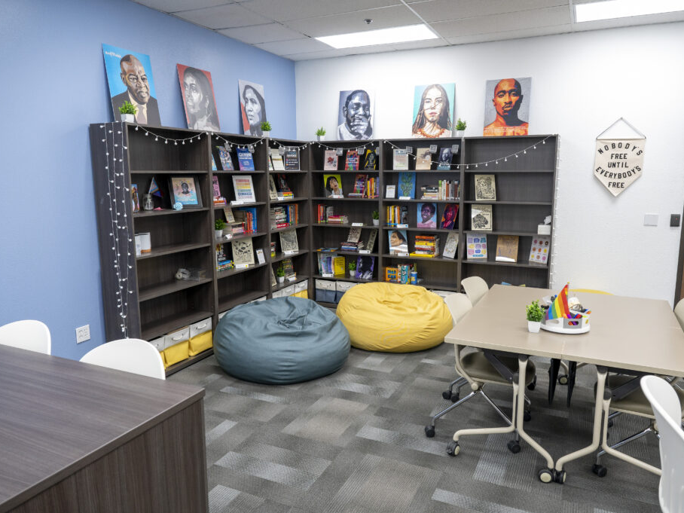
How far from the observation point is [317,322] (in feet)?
14.6

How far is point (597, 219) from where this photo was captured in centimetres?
531

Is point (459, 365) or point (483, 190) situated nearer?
point (459, 365)

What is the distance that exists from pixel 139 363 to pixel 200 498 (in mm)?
626

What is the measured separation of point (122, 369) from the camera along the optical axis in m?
2.27

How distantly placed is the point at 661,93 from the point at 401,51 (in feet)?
8.78

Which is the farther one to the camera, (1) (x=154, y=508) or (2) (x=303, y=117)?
(2) (x=303, y=117)

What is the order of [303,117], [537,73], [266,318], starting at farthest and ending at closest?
1. [303,117]
2. [537,73]
3. [266,318]

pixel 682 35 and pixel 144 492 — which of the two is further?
pixel 682 35

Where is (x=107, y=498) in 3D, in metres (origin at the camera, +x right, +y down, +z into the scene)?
(-0.68, 0.70, 1.53)

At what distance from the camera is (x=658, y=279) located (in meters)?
5.17

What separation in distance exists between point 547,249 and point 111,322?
418 cm

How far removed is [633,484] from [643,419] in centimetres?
97

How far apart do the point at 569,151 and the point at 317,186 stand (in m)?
2.85

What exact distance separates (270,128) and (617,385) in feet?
13.1

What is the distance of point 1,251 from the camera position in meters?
3.43

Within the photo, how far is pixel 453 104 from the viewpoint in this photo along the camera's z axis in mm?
5704

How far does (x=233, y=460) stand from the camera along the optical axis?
301cm

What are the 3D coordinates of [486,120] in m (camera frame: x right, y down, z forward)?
(1.54, -1.45, 5.55)

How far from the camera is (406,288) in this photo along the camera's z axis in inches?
215

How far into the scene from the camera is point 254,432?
3.34 metres

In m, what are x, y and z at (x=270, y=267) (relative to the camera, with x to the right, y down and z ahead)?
(-0.74, 0.11, 5.49)

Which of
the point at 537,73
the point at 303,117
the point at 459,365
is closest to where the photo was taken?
the point at 459,365
